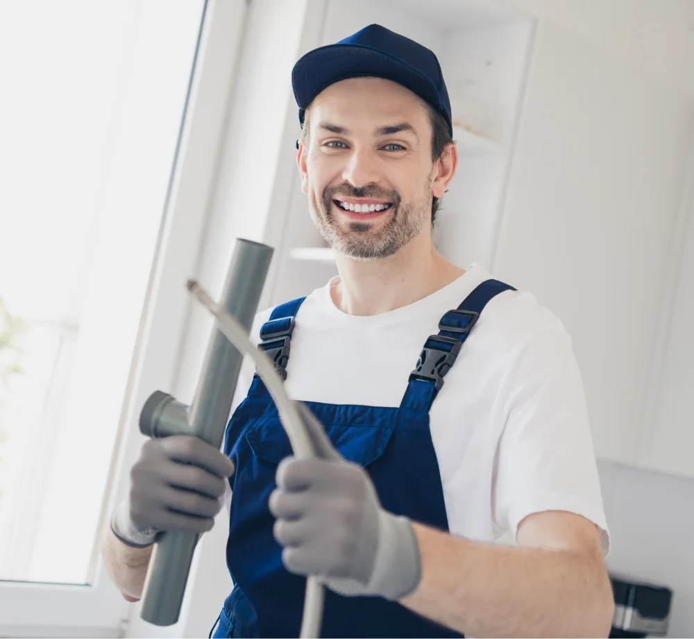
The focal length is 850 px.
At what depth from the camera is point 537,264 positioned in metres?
2.13

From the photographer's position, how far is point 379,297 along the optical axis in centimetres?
128

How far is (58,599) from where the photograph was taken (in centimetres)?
178

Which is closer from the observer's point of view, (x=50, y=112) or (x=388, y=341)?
(x=388, y=341)

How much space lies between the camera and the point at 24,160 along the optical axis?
189 cm

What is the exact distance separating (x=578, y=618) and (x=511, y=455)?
21cm

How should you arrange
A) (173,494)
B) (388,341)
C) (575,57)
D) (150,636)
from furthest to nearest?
(575,57) → (150,636) → (388,341) → (173,494)

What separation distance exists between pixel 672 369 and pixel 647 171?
0.55 meters

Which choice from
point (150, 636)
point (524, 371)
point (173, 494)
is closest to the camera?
point (173, 494)

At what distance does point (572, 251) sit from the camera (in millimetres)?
2209

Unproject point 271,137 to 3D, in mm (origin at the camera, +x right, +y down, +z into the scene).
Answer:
(-163, -390, 1830)

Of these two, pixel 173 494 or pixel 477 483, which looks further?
pixel 477 483

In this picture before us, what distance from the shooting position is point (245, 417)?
124cm

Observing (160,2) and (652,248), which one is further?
(652,248)

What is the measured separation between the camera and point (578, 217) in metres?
2.21

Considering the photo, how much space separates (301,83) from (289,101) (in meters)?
0.52

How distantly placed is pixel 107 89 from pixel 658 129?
147cm

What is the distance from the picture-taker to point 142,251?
1912 millimetres

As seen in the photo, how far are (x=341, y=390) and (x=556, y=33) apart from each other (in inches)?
51.5

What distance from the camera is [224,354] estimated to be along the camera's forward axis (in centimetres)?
69

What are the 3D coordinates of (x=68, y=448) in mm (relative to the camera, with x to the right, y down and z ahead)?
(-632, 292, 1938)

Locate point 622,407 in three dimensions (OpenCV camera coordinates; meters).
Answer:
(0.76, 0.24, 2.36)

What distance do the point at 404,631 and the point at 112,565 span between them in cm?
42
